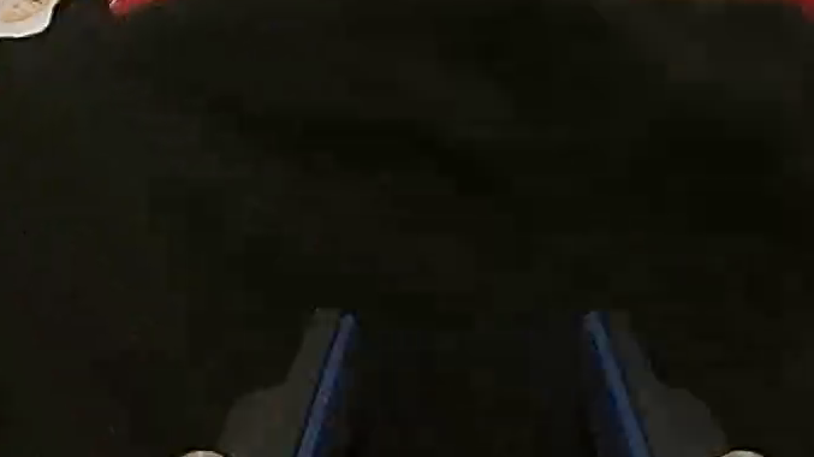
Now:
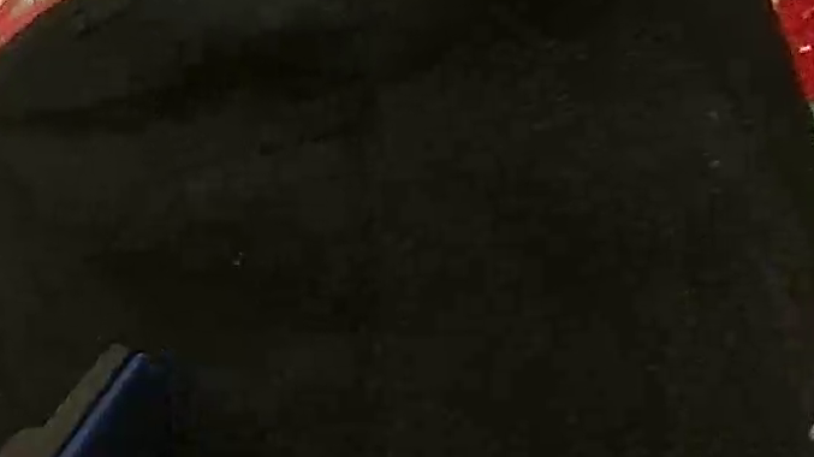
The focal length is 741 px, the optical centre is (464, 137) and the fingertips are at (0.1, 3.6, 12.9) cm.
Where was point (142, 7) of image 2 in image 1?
[322, 41]
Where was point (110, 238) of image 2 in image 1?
[252, 240]
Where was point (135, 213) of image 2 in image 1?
[283, 227]
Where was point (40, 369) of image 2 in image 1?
[162, 337]
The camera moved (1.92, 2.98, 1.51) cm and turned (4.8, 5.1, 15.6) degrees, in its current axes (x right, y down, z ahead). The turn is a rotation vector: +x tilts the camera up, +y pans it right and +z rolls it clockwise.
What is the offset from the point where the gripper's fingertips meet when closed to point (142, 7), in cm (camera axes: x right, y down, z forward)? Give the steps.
In image 1: (322, 41)
Lens distortion: significant, but it mostly cancels in the depth
Corrected for the turn = (322, 41) rotated by (-4.8, -5.1, -15.6) degrees = (241, 153)
Disparity in y = 153 - 7 = 146 px
Pixels from centre = 153 - 137 = 16 px
Depth = (focal length * move down - pixels from centre * move ahead) / disparity = (741 * 2.98 - 16 * 1.51) / 146 = (2208.18 - 24.16) / 146 = 2184.02 / 146 = 15.0 cm
Right of the camera ~ -7.1 cm
Down from the camera ~ -2.9 cm
Offset = (right, down, depth) - fingertips = (-7.1, -2.9, 15.0) - (0.1, 3.6, 12.9) = (-7.2, -6.5, 2.1) cm
Is that point where the fingertips would close? no
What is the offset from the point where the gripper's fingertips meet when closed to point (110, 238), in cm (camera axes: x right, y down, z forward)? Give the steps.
In image 1: (252, 240)
Lens distortion: significant, but it mostly cancels in the depth
Corrected for the turn = (252, 240) rotated by (-4.8, -5.1, -15.6) degrees = (221, 373)
Disparity in y = 373 - 238 = 135 px
Pixels from centre = 373 - 137 = 236 px
Depth = (focal length * move down - pixels from centre * move ahead) / disparity = (741 * 2.98 - 236 * 1.51) / 135 = (2208.18 - 356.36) / 135 = 1851.82 / 135 = 13.7 cm
Right of the camera ~ -7.2 cm
Down from the camera ~ 2.0 cm
Offset = (right, down, depth) - fingertips = (-7.2, 2.0, 13.7) - (0.1, 3.6, 12.9) = (-7.3, -1.6, 0.8) cm
Is that point where the fingertips would close? no
